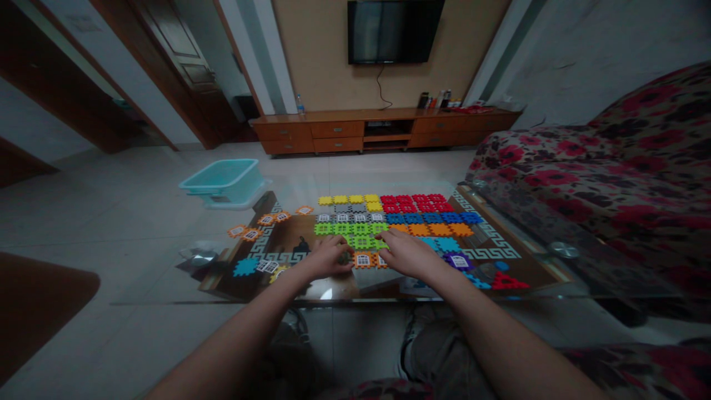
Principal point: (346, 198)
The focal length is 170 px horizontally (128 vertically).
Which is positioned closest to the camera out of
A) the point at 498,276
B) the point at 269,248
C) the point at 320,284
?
the point at 498,276

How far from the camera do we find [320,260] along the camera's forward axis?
0.344 meters

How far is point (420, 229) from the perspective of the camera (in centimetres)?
49.9

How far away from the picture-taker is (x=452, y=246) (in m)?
0.454

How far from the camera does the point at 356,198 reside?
63.1 centimetres

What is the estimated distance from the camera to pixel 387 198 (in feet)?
2.071

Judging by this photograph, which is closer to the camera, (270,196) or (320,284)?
(320,284)

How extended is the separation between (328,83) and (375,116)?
0.610 m

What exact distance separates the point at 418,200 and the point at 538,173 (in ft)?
2.303

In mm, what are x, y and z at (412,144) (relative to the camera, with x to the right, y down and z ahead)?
(688, -751, 1795)

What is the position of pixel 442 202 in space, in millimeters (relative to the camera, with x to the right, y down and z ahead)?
(345, 15, 613)

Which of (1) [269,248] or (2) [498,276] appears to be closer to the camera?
(2) [498,276]

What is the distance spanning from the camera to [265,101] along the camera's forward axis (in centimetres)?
169.8

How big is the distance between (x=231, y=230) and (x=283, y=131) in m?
1.534

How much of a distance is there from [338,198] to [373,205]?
0.135 metres

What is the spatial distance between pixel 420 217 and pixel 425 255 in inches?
11.70

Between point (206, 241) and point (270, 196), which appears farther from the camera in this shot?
point (270, 196)

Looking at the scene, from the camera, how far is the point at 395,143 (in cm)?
188.9

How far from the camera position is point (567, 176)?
76.2cm

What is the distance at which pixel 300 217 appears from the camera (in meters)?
1.031

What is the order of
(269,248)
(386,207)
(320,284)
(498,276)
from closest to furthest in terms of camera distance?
(498,276), (386,207), (320,284), (269,248)

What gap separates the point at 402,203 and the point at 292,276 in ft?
1.491

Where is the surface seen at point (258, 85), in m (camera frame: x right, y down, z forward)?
(-0.824, -1.403, 1.606)
